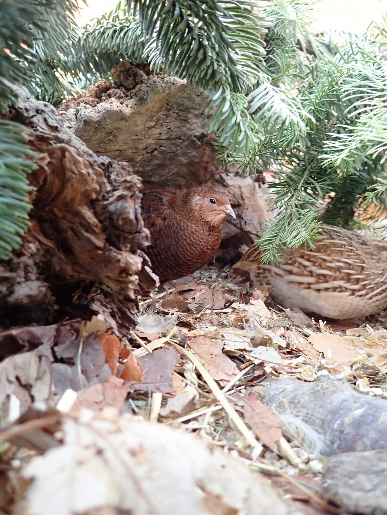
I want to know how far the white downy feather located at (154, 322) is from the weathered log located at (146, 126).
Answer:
22.2 centimetres
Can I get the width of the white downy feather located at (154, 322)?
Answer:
1.7 centimetres
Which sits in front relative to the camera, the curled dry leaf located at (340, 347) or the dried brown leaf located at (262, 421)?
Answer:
The dried brown leaf
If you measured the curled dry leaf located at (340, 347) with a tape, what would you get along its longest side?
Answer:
7.2 centimetres
